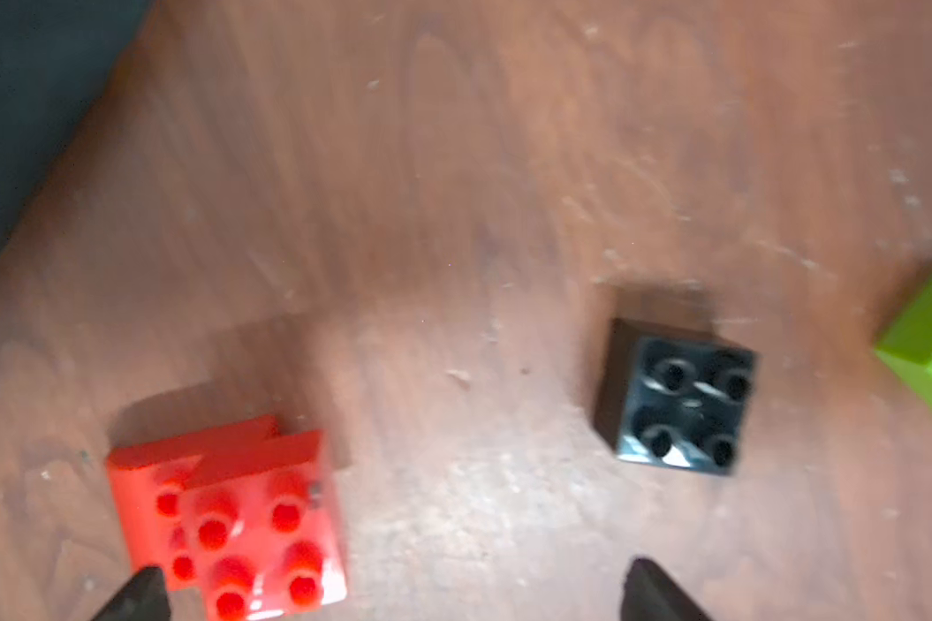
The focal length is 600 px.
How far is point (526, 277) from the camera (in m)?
0.169
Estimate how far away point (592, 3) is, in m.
0.162
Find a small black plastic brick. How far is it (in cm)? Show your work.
Location: (676, 412)
Edge pixels: (661, 465), (686, 340)
Apparent size = √((686 − 661)² + (465 − 340)²) = 127 px
Physical size ≈ 3.0 cm
Distance = focal length × physical size ÷ apparent size = 600 × 3.0 ÷ 127 = 14.2 cm
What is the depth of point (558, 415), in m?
0.173
